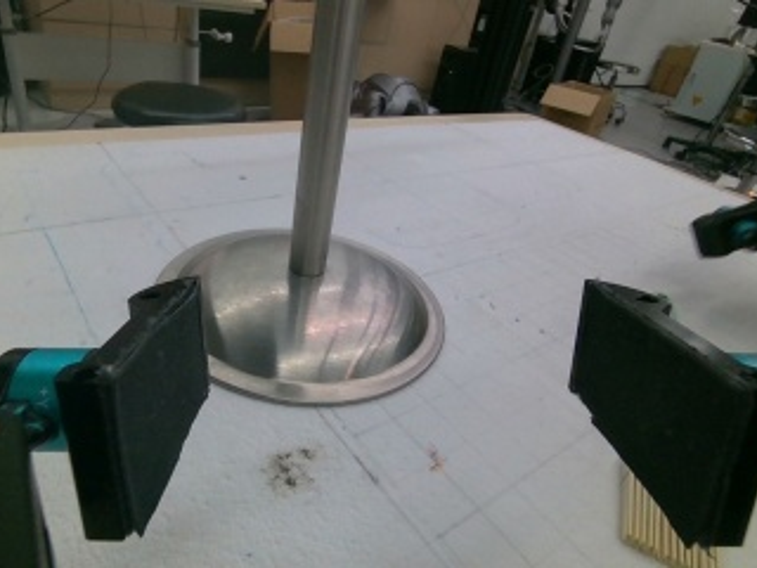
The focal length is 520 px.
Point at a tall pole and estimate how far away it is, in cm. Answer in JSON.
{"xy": [313, 199], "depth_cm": 23.5}
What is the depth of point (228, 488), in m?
0.175
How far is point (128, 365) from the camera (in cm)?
6.8
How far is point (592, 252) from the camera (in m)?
0.380
